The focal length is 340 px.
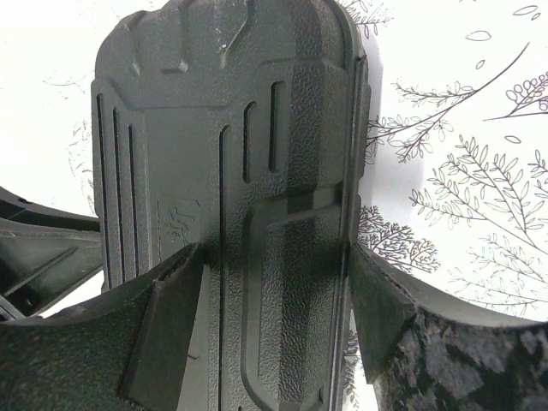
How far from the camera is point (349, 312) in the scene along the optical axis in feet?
0.51

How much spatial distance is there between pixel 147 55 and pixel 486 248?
174 mm

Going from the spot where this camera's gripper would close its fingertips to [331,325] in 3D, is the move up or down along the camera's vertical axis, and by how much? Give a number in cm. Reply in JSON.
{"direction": "down", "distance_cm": 3.1}

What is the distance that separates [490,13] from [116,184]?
7.38 inches

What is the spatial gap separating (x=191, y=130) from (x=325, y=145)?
0.191 feet

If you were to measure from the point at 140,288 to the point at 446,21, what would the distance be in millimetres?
158

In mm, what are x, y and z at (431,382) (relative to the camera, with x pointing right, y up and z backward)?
(32, -35, -68)

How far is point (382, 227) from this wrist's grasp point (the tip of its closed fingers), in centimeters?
5.8

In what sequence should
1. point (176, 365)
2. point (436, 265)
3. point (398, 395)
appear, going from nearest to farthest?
point (398, 395)
point (176, 365)
point (436, 265)

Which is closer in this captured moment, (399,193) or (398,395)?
(398,395)

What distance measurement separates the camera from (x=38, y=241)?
0.22m

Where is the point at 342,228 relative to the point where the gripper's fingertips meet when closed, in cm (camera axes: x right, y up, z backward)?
(2.8, 1.1, 1.1)

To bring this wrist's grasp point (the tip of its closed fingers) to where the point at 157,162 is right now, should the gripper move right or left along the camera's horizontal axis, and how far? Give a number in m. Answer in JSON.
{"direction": "left", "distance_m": 0.055}

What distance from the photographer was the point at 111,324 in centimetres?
6.7

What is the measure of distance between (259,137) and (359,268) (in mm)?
61

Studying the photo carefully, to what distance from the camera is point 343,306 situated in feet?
0.49

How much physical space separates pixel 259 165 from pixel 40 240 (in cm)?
17.9

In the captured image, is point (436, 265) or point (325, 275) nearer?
point (325, 275)

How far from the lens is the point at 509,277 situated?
14.2 centimetres

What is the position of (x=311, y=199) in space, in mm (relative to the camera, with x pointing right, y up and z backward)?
(12, 4, -123)

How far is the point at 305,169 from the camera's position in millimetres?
118

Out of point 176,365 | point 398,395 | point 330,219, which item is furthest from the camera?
point 330,219

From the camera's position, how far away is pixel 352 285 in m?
0.14

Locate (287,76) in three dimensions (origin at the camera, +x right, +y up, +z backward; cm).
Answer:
(0.3, 4.5, -11.3)

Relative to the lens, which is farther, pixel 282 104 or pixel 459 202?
pixel 459 202

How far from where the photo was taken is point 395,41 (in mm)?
154

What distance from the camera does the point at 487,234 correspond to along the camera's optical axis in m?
0.14
